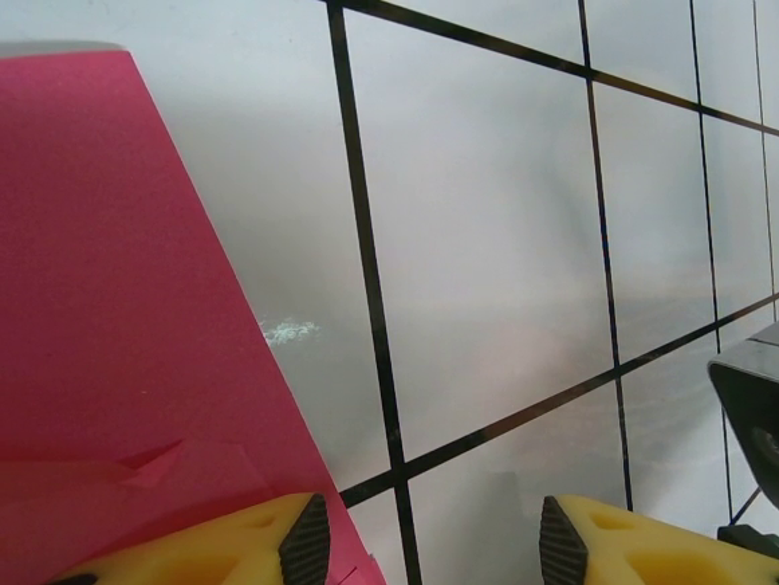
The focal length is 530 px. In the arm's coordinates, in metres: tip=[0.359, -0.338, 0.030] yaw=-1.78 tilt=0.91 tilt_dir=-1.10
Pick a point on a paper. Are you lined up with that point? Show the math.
Paper: pixel (120, 309)
Where the gripper would land, going straight down: (363, 496)
Error right in the image: about -0.046 m
Error up in the image: about 0.036 m
Image right, in the arm's axes = (cos(yaw), sin(yaw)) = (cos(-1.78), sin(-1.78)) = (-0.208, -0.978)
Image up, in the arm's axes = (-sin(yaw), cos(yaw)) = (0.978, -0.208)
Move = error right * image right + error up * image up = -0.046 * (-0.208, -0.978) + 0.036 * (0.978, -0.208) = (0.045, 0.037) m
Goal = tip + move = (0.359, -0.338) + (0.045, 0.037) = (0.404, -0.301) m
Distance to move = sqrt(0.045^2 + 0.037^2) = 0.058 m
Lined up (within 0.02 m)? 0.058 >= 0.02, so no
